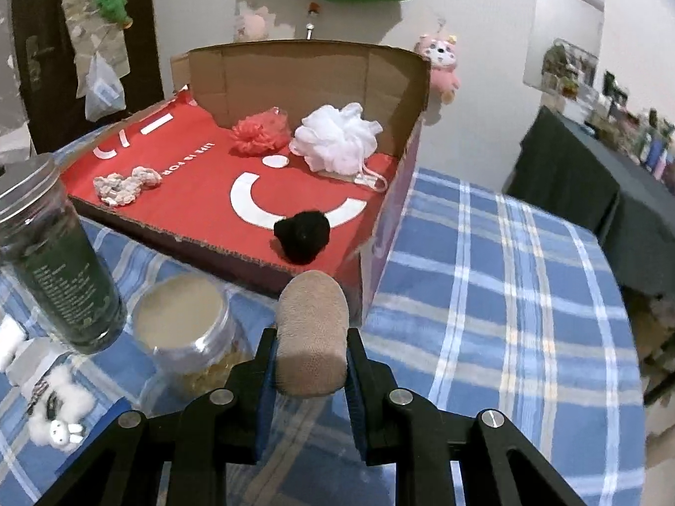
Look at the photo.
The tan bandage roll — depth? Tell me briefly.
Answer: It's 98 mm away.
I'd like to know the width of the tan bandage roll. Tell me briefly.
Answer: 25 mm or so.
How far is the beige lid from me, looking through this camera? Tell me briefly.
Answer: That's 102 mm.
